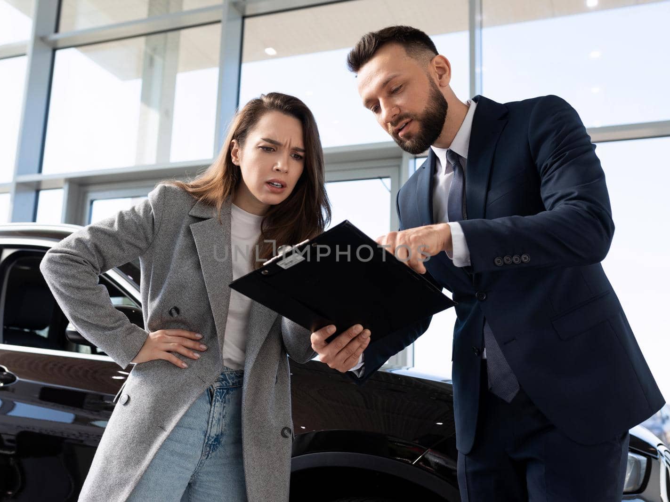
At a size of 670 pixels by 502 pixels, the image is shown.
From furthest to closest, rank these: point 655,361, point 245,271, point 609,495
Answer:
point 655,361
point 245,271
point 609,495

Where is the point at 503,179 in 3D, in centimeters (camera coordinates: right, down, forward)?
(37, -16, 137)

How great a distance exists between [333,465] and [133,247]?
84 centimetres

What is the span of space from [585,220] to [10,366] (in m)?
1.82

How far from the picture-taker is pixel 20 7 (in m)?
5.94

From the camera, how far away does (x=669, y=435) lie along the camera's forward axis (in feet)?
12.0

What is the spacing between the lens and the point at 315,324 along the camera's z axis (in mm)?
1337

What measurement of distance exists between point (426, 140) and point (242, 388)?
762 mm

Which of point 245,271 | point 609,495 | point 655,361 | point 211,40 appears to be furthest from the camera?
point 211,40

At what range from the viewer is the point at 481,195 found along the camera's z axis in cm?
139

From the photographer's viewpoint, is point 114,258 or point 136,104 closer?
point 114,258

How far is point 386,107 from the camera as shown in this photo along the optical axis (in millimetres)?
1581

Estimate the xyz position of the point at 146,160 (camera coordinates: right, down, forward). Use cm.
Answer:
(-166, -80, 535)

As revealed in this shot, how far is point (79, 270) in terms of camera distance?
138 cm

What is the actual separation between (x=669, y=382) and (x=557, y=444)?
2957 millimetres

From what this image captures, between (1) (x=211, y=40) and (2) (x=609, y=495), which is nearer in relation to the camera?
(2) (x=609, y=495)

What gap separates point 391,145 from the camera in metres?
4.32

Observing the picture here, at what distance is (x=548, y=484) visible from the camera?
125 cm

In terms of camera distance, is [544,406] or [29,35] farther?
[29,35]

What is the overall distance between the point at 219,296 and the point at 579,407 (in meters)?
0.80

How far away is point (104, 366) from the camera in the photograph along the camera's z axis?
6.32 ft

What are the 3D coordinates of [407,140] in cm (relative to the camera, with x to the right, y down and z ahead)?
(19, -29, 159)

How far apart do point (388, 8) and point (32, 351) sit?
3.88m
